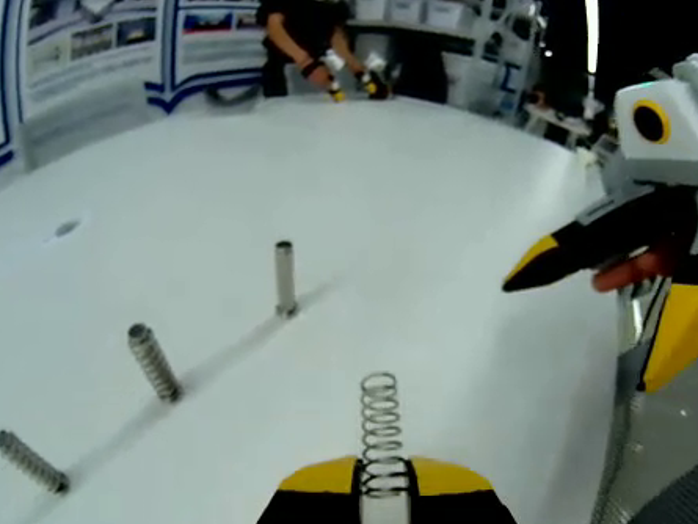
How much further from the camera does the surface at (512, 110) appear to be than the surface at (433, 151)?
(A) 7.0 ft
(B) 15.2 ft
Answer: A
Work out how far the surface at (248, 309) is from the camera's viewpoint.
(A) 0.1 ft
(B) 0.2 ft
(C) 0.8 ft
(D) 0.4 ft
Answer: C
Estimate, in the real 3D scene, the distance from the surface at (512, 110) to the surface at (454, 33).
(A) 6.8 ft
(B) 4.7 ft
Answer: B
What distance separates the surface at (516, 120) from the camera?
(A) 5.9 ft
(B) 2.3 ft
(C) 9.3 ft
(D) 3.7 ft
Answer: C
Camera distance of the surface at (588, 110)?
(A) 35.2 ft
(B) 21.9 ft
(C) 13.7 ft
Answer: C
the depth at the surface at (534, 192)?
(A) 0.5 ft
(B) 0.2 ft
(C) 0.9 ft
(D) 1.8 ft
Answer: D
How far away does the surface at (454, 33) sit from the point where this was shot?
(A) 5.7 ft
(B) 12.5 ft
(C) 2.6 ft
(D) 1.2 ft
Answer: A
